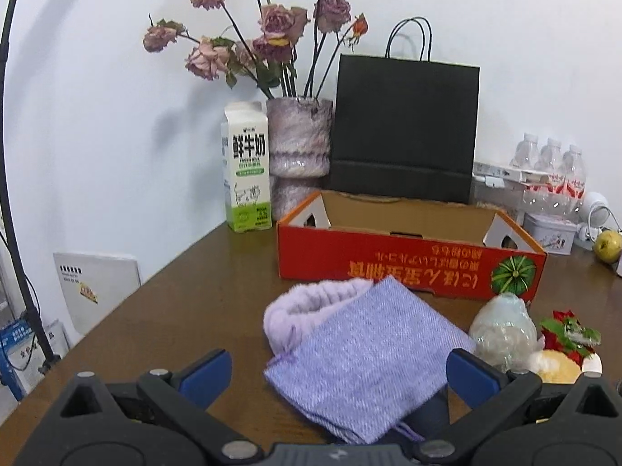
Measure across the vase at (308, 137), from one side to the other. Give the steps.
Actual size ~ 11.1 cm
Edge pixels: (268, 137), (330, 137)
Apparent size = 330 - 268 = 62 px
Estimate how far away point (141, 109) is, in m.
0.67
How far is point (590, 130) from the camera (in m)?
0.57
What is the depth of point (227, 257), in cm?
48.0
